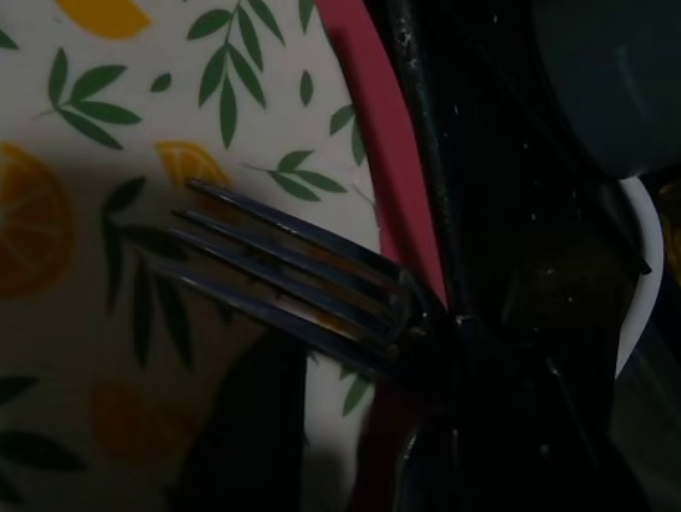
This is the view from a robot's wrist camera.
- nearest pick (the fork seen at (x=293, y=278), the point at (x=68, y=484)): The point at (x=68, y=484).
- nearest pick (the point at (x=291, y=367), the point at (x=312, y=147)): The point at (x=291, y=367).
- range to the point at (x=233, y=212): 10.7cm.
- depth order the point at (x=328, y=212) vs the point at (x=146, y=392) - farther: The point at (x=328, y=212).
- camera depth of the point at (x=177, y=77): 10.6cm.
